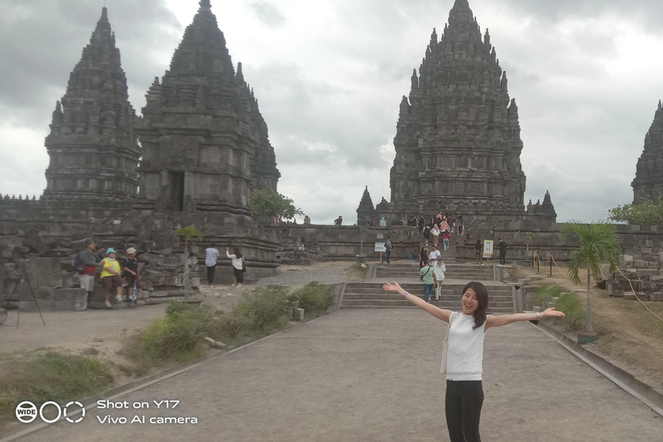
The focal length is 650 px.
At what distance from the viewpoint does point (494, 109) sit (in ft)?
166

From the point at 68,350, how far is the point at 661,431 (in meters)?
6.42

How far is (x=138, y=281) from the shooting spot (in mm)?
14891

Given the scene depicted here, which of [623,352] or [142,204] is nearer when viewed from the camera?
[623,352]

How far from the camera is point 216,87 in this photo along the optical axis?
25.4 metres

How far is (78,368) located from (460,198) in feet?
136

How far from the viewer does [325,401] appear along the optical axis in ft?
22.4

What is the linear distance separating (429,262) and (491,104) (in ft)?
109

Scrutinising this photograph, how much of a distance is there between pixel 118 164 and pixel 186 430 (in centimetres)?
4027

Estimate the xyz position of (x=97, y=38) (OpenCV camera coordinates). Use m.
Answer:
(-16.08, -12.53, 44.72)

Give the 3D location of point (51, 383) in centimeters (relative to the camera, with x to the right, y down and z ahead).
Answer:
(-278, 161, 646)

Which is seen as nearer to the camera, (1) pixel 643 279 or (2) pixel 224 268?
(1) pixel 643 279

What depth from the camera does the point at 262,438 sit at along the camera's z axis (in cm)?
543

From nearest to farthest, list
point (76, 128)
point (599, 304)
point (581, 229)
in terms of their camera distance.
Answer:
point (581, 229)
point (599, 304)
point (76, 128)

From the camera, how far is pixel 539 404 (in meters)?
6.79

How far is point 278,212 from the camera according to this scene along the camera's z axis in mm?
53969

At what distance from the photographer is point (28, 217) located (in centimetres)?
3403

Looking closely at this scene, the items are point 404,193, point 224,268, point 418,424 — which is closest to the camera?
point 418,424

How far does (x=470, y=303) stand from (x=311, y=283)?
38.6 feet

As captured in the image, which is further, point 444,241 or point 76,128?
point 76,128

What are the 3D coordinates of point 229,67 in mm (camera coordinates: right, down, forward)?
(-4140, -6201, 26375)

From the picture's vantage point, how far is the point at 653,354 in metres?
9.06

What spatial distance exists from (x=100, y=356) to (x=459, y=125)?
43.6 metres
